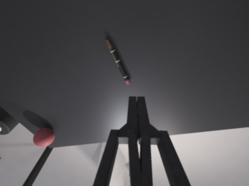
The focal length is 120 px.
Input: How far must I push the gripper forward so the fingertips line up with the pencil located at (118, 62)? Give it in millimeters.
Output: 103 millimeters
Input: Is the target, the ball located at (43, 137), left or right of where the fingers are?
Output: left
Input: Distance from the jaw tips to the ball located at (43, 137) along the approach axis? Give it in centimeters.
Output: 4.5 centimeters
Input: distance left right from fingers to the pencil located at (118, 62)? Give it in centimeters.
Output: 2.9 centimeters to the left
